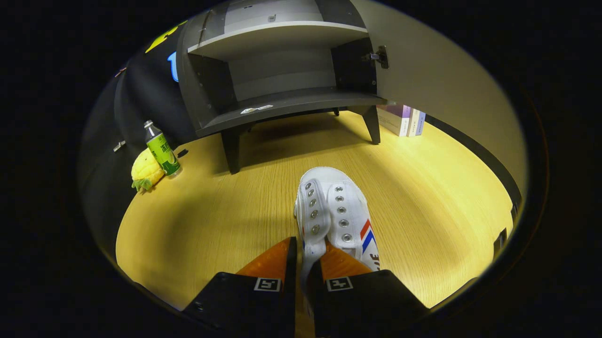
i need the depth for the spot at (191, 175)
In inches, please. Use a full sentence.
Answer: The spot at (191, 175) is at a depth of 11.9 inches.
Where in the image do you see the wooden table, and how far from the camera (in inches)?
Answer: (423, 197), 7.5 inches
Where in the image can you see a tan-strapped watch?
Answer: I don't see a tan-strapped watch.
